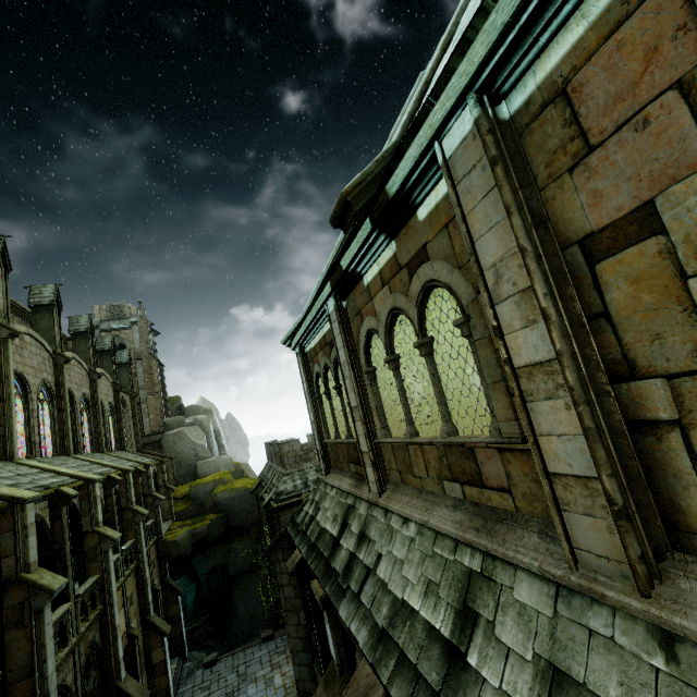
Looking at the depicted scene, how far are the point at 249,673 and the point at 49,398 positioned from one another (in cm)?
2133

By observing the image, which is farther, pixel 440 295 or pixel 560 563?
pixel 440 295

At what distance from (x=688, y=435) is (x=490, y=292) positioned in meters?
1.61

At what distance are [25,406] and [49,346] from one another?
15.8ft

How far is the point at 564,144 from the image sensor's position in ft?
7.97

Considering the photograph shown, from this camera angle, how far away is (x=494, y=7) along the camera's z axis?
248cm

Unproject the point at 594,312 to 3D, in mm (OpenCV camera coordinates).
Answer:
(1707, -254, 2422)

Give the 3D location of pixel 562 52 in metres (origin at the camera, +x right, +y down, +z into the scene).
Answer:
(1.44, -1.99, 2.35)

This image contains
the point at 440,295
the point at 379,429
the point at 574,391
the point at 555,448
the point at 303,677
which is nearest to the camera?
the point at 574,391

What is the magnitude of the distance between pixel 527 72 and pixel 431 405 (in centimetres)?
986

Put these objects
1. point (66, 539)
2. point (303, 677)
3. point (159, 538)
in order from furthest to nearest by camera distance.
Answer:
1. point (159, 538)
2. point (66, 539)
3. point (303, 677)

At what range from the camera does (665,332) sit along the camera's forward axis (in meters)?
2.06

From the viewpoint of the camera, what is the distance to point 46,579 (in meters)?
10.6

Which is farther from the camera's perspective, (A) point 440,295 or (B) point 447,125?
(A) point 440,295

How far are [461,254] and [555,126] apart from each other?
4.24ft

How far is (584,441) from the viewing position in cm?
247

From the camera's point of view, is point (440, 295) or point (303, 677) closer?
point (440, 295)

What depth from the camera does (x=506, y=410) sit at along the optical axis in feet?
10.8

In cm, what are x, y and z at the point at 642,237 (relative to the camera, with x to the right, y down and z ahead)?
(176, -66, 209)

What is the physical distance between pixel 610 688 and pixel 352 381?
490 cm

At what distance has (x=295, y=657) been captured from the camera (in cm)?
1010

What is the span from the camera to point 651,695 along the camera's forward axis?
200 cm

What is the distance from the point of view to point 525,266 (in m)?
2.66
